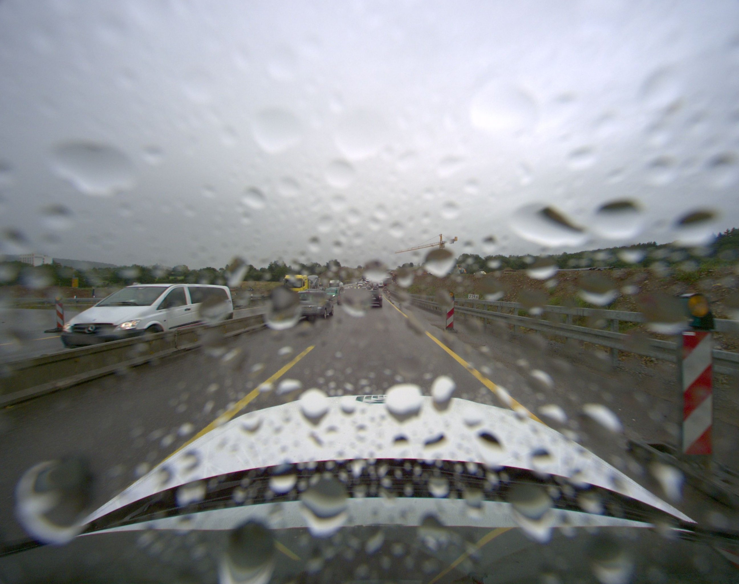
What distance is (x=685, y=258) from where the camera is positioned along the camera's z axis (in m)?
12.7

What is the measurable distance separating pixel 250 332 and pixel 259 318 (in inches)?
52.9

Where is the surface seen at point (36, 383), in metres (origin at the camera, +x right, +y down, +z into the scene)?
(-5.00, 1.36, 4.08)

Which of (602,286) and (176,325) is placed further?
(602,286)

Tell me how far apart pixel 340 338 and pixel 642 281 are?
1481 centimetres

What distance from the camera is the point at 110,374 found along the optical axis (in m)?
5.19

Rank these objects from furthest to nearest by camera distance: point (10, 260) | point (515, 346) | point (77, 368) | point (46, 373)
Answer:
point (10, 260)
point (515, 346)
point (77, 368)
point (46, 373)

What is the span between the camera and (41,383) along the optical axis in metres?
4.14

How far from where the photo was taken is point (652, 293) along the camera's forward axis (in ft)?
39.4

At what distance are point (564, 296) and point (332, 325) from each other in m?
14.2

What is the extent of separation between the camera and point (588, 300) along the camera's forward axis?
1436 cm

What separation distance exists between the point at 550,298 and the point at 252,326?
17990 mm

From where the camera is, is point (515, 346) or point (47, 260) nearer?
point (515, 346)

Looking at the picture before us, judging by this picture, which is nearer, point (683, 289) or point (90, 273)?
point (683, 289)

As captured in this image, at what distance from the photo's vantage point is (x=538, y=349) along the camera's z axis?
7.32 metres

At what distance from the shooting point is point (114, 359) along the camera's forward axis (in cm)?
529

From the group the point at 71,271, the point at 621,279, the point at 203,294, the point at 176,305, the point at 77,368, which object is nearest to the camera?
the point at 77,368

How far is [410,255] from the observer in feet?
98.4

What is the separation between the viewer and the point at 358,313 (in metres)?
19.5

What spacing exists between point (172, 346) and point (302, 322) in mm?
7464

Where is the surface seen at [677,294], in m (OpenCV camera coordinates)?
(10.94, 0.16, 10.00)

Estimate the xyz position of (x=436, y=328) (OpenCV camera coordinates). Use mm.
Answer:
(2367, 1451, 10659)

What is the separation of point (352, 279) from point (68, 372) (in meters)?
21.4
